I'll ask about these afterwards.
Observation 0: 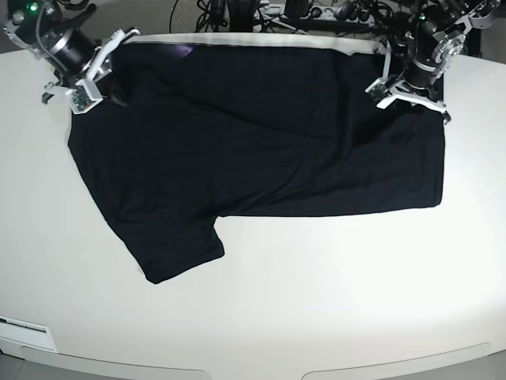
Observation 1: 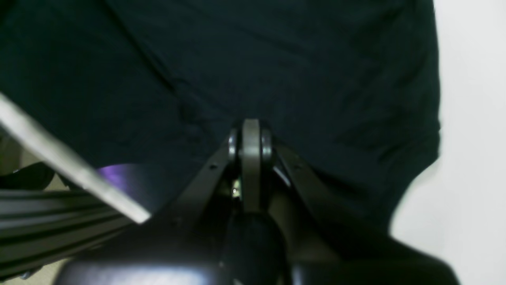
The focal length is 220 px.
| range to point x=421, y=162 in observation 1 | 8.5 inches. |
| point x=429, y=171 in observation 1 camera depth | 8.5 inches. |
